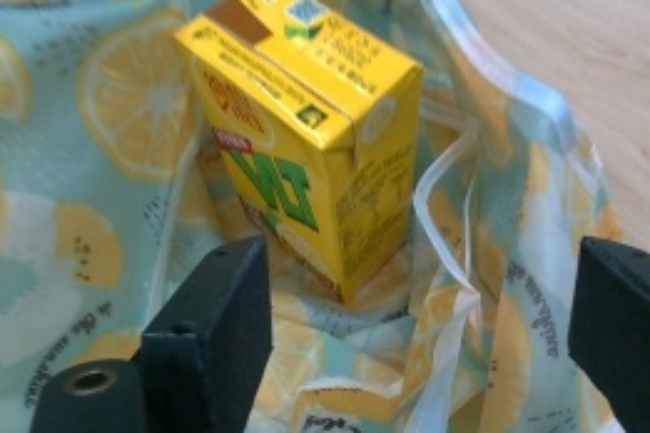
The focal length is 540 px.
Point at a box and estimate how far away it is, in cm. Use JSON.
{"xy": [307, 88], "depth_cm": 14.5}
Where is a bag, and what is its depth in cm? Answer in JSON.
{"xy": [56, 217], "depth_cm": 15.0}
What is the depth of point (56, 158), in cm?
14.8
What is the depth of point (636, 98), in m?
0.284
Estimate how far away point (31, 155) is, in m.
0.144
